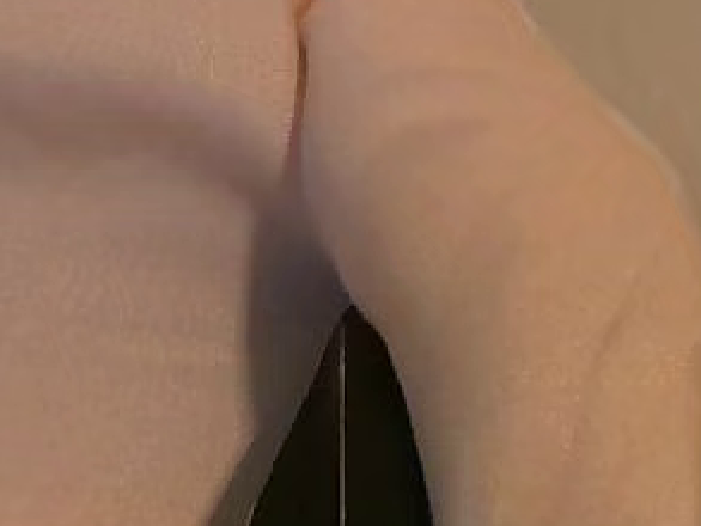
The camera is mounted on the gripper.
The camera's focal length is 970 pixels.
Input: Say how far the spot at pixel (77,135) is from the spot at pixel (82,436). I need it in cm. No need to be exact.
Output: Just about 3 centimeters.
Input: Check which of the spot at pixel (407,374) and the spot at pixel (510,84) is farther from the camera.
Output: Farther: the spot at pixel (510,84)
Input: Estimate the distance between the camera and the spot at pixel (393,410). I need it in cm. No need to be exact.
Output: I'd estimate 8 centimeters.
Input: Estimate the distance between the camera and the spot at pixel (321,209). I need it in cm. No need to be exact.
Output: The spot at pixel (321,209) sits about 10 centimeters away.
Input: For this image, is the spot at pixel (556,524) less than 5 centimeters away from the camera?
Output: No.
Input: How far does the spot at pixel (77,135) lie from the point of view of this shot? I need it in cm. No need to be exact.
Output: Depth: 10 centimeters.
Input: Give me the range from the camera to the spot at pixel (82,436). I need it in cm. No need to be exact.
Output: About 10 centimeters from the camera.
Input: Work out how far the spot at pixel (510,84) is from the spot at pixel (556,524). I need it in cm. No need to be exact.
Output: The distance is about 5 centimeters.
